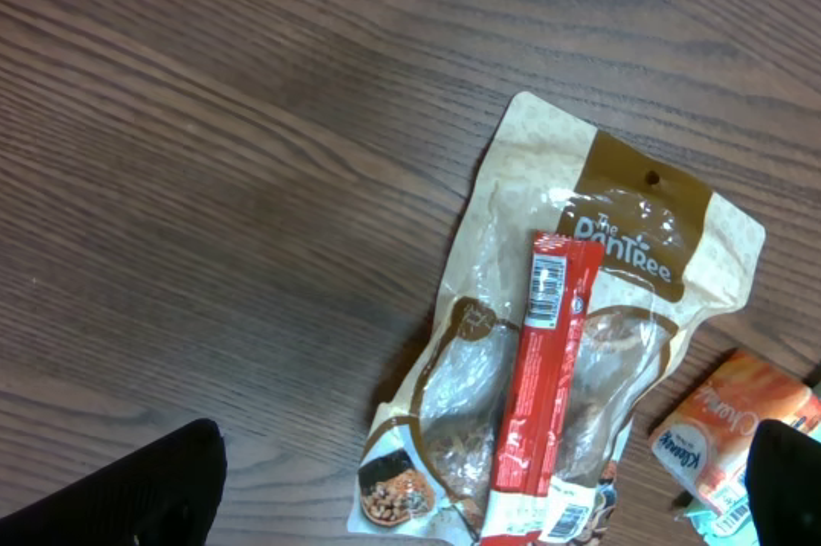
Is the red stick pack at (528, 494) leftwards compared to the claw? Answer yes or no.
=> no
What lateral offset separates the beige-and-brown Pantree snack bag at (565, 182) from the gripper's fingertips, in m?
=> 0.041 m to the right
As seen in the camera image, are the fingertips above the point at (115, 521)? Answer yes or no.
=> yes
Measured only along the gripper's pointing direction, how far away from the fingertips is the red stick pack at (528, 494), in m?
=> about 0.097 m
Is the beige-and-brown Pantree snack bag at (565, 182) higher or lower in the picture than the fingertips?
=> higher
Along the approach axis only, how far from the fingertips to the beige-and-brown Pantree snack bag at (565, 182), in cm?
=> about 15.5 cm
